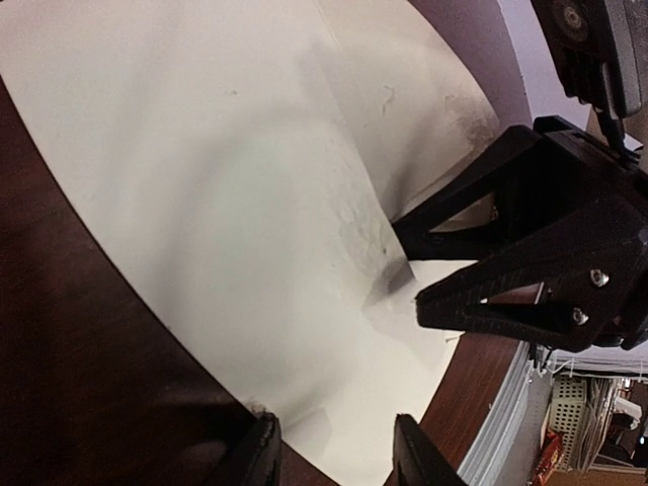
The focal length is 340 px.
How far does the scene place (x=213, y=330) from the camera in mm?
84

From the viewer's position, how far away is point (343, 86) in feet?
0.402

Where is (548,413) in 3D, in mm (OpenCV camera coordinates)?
(494, 367, 618)

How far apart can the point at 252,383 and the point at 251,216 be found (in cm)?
4.7

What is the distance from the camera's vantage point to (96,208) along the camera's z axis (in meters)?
0.062

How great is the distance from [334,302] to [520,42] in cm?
65.0

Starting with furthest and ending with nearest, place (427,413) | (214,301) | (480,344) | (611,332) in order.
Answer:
(480,344) → (427,413) → (611,332) → (214,301)

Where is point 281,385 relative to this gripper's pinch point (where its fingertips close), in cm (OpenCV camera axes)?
(-1.7, -1.2, 0.6)

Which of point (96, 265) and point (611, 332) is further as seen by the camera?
point (611, 332)

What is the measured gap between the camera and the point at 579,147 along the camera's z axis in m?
0.108

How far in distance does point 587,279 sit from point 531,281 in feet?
0.090

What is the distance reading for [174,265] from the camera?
7.6 cm

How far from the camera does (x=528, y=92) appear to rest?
0.507m

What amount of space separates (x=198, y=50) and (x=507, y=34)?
0.586 m

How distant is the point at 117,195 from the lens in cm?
6.6

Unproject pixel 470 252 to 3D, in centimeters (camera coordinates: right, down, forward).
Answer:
(6.4, 0.0, 15.0)

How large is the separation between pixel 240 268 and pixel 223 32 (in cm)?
7.1

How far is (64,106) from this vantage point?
0.055 m

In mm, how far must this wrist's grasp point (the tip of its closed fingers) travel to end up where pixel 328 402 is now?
21

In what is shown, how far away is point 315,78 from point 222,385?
0.105m

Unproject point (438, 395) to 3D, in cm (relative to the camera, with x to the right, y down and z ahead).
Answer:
(6.2, 8.3, 18.1)

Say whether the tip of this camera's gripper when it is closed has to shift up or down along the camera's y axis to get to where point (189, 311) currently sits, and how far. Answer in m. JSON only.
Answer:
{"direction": "up", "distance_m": 0.039}

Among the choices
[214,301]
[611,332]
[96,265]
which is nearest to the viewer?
[96,265]

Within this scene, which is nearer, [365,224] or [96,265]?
[96,265]

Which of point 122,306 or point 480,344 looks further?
point 480,344

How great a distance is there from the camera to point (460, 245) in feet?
0.482

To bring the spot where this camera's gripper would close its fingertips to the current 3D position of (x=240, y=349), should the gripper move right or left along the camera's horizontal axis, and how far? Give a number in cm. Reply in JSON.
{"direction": "left", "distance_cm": 2.7}
